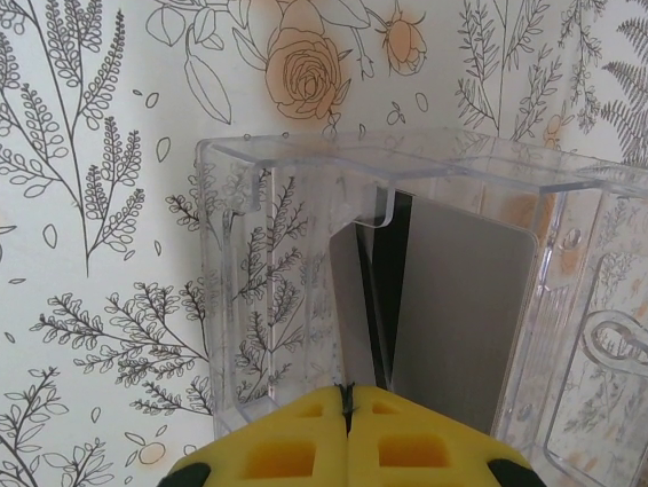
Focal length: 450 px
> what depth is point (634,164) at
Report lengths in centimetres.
25.8
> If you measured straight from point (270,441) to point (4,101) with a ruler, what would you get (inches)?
3.8
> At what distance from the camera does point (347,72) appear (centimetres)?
14.5
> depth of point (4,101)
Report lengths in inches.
4.1
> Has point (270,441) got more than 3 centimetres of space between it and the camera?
yes
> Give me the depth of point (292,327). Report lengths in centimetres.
17.1
